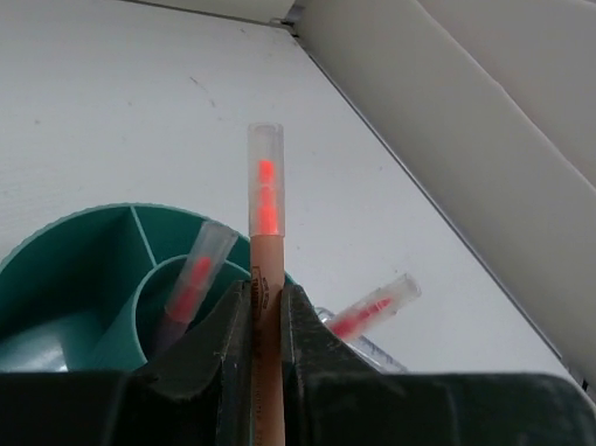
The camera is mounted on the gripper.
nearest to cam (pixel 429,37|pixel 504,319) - pixel 504,319
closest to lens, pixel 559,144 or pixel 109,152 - pixel 109,152
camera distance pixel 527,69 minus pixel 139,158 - 0.254 meters
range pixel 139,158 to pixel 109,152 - 0.024 meters
